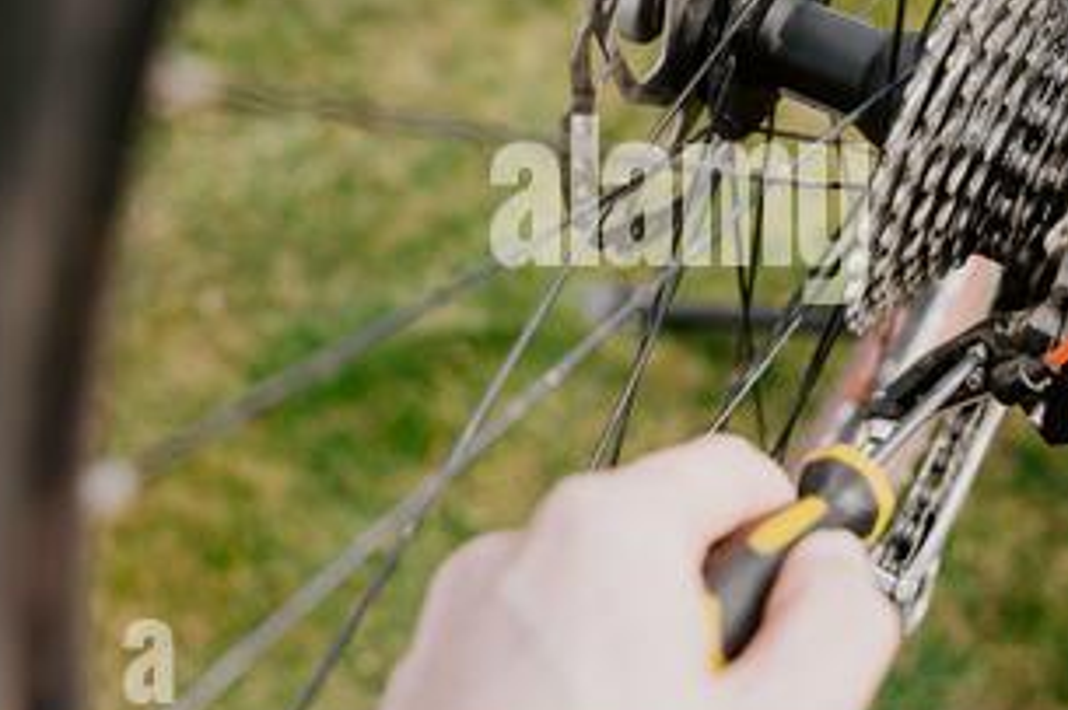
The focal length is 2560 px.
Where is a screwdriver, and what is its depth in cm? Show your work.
Location: (817, 508)
Edge pixels: (709, 617), (982, 358)
Apparent span = √((982 − 709)² + (617 − 358)²) = 376 px
True span ≈ 11.0 cm
Depth = focal length × true span ÷ apparent span = 2560 × 11.0 ÷ 376 = 74.9 cm
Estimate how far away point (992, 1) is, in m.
0.909
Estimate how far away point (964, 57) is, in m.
0.890
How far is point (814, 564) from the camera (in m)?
0.723
